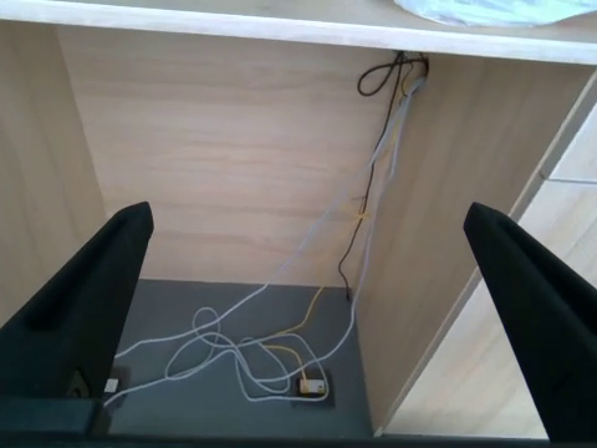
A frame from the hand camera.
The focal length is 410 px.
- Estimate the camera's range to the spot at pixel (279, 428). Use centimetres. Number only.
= 104.9
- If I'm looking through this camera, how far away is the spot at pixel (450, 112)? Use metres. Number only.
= 0.735
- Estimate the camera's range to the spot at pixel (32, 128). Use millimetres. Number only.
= 753
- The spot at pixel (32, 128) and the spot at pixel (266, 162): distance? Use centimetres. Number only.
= 50.4
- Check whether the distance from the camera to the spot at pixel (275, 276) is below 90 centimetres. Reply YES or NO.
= NO.
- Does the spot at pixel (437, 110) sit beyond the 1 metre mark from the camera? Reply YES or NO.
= NO.
